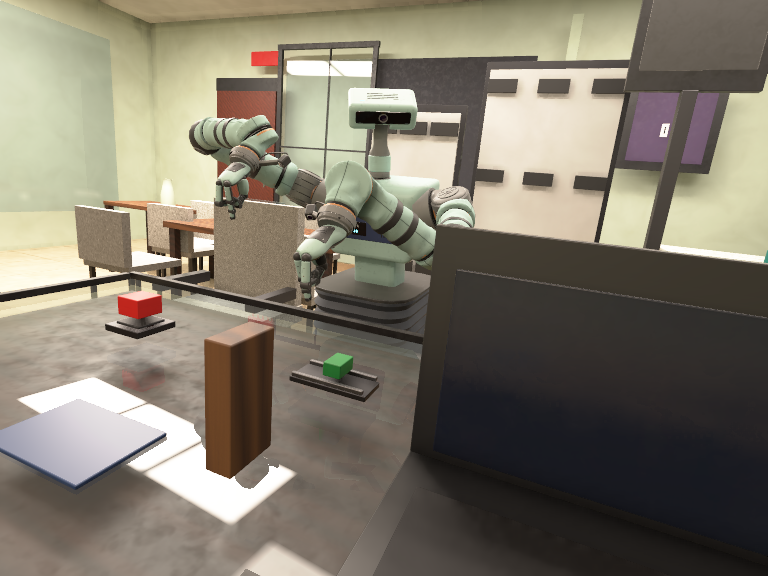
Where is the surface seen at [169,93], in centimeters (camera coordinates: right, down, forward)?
(-327.2, -296.7, 640.5)

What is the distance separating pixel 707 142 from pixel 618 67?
2196mm

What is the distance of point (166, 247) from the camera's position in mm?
3602

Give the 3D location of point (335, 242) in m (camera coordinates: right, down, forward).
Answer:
(-0.077, -0.072, 0.667)

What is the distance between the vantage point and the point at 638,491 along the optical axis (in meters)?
0.455

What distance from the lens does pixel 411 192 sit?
1.142m

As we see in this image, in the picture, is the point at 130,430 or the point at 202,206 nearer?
the point at 130,430

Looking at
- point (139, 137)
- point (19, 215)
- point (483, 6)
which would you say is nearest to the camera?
point (483, 6)

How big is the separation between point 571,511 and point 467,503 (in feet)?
0.389

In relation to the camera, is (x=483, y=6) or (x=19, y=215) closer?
(x=483, y=6)

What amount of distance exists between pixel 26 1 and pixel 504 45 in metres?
5.519

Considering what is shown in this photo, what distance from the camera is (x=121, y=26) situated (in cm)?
591.7

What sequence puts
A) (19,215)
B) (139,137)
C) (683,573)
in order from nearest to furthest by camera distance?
(683,573)
(19,215)
(139,137)

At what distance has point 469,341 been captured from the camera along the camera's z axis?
495 mm

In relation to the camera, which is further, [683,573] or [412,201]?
[412,201]

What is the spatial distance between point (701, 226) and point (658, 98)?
133.5cm

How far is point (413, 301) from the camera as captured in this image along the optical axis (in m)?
1.223

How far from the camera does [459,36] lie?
185.92 inches

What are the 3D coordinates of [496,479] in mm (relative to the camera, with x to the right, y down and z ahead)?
(139, 236, 517)

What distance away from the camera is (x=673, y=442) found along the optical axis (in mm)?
433

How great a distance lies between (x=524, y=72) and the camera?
260.9cm

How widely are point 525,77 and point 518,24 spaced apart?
2.463 metres

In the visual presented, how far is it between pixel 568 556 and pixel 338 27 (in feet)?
19.692
